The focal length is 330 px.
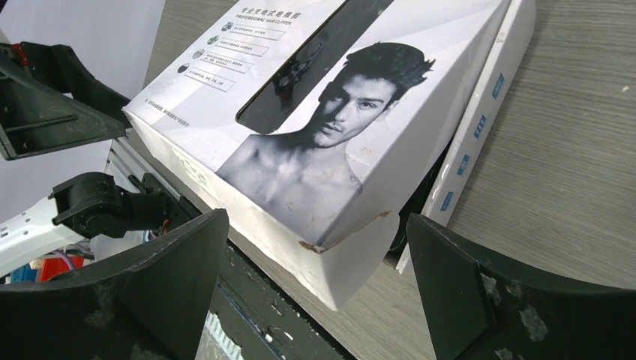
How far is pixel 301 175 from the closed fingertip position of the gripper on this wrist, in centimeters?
3.0

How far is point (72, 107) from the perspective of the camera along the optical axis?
0.891 feet

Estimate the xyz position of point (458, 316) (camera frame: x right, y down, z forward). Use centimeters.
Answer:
(4.1, 4.0, 9.5)

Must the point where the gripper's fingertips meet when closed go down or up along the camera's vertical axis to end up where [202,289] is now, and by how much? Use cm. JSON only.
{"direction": "down", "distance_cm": 2.4}

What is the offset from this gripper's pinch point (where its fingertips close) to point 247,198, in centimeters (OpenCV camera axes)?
(-3.6, -0.8, 2.5)

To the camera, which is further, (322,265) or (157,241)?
(322,265)

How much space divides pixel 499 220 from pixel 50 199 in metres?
0.544

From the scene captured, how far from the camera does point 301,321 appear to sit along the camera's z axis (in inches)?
14.11

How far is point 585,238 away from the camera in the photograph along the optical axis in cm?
21.3

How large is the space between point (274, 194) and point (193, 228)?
60 mm

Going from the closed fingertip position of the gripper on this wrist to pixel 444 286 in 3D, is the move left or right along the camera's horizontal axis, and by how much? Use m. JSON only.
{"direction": "right", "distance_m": 0.044}

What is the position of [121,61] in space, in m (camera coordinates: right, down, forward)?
(-0.424, -0.257, 0.688)

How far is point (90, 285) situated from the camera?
0.209 feet

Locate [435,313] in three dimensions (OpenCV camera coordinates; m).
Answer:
(0.041, 0.047, 0.114)

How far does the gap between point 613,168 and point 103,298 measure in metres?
0.275

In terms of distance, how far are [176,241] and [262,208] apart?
6.6cm

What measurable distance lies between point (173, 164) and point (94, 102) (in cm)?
17.0

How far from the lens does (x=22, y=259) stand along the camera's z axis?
1.419ft

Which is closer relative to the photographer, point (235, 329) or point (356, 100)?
point (356, 100)

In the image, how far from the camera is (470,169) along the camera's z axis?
25.5 cm

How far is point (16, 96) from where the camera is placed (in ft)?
0.846

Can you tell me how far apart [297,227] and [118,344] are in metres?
0.088

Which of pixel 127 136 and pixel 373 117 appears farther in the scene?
pixel 127 136

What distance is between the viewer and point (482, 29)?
18.8 cm

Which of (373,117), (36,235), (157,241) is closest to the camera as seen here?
(157,241)

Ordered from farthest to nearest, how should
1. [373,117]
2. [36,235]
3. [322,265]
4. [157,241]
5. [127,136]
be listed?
[127,136] → [36,235] → [373,117] → [322,265] → [157,241]

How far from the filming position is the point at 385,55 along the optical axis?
20.0 cm
